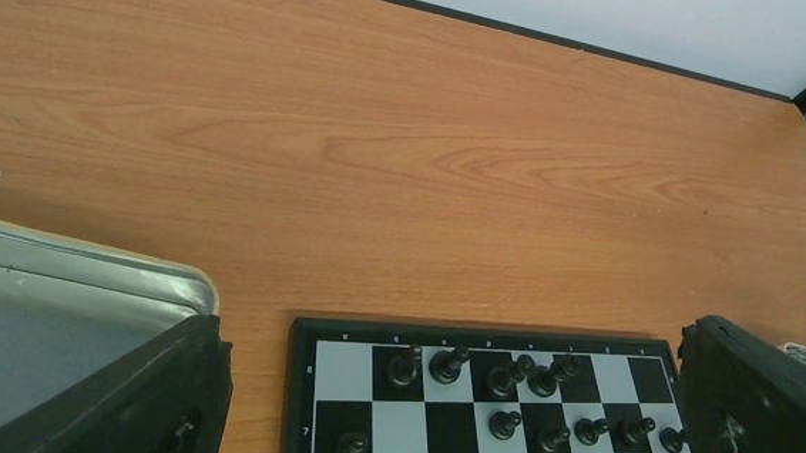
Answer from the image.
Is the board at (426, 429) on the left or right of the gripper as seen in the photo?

left

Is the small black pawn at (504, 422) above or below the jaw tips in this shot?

below

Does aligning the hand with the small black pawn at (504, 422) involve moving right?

yep

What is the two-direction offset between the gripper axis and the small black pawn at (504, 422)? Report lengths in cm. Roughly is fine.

right by 3 / down by 21

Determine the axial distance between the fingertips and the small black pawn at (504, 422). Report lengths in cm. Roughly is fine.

16

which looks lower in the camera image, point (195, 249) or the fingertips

the fingertips

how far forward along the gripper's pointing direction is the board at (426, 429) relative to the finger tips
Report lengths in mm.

147

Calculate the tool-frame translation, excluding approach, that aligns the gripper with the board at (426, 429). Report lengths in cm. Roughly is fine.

left by 2 / down by 20

